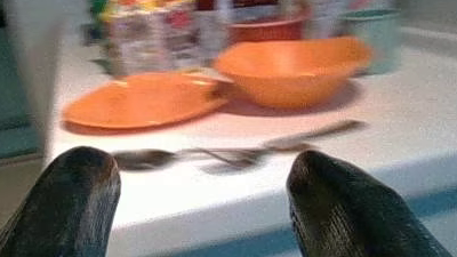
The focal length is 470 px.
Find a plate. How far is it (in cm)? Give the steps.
Location: (113, 106)
Edge pixels: (63, 112), (225, 89)
Span in pixels = sqrt((225 - 63)**2 + (112 - 89)**2) = 164 px
True span ~ 22.5 cm
Depth = focal length * true span / span in pixels = 470 * 22.5 / 164 = 64.5 cm
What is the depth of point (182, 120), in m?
0.561
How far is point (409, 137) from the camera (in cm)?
43.7
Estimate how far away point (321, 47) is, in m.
0.624
